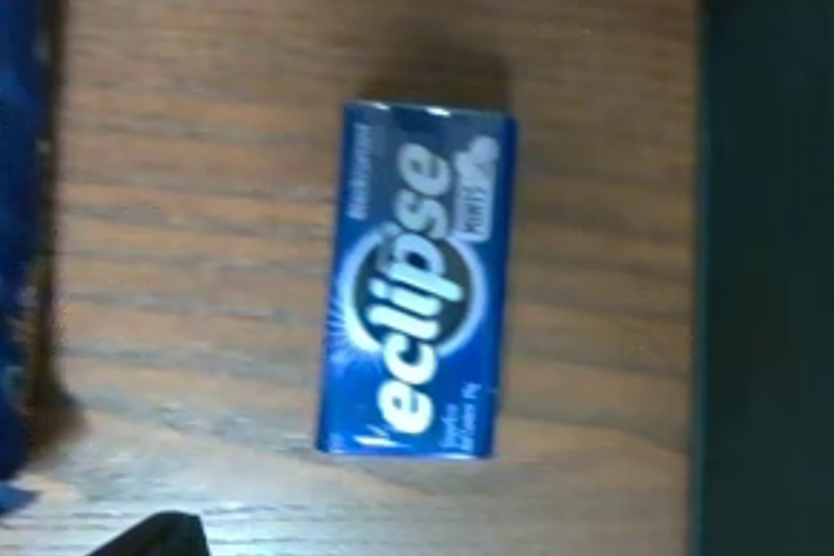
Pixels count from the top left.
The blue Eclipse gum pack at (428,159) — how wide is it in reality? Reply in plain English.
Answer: The blue Eclipse gum pack at (428,159) has a width of 0.038 m.
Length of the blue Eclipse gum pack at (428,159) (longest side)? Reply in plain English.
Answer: Physically, the blue Eclipse gum pack at (428,159) is about 0.075 m in length.
